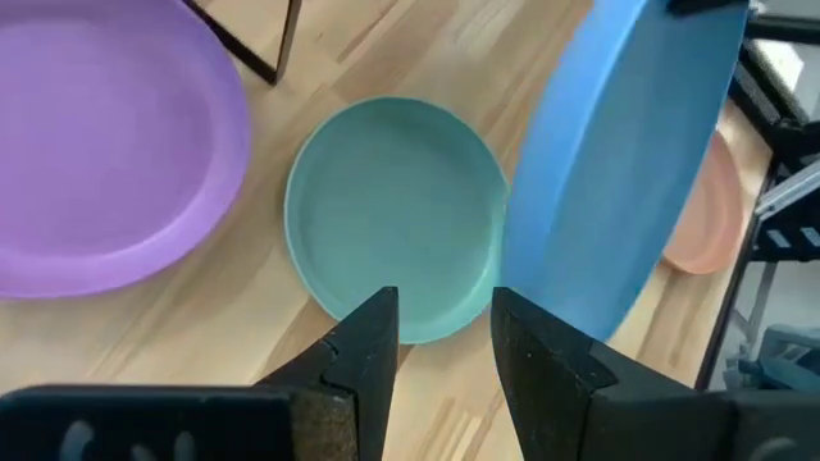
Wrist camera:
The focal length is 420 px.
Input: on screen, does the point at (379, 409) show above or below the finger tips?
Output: below
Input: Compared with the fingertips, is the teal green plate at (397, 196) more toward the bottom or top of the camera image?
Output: top
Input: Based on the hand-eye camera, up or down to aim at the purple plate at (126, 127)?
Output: up
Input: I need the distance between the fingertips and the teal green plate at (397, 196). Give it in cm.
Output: 22.5 cm
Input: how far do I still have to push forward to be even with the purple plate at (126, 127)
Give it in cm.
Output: 16.6 cm
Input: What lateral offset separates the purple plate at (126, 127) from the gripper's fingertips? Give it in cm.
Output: 18.9 cm to the left
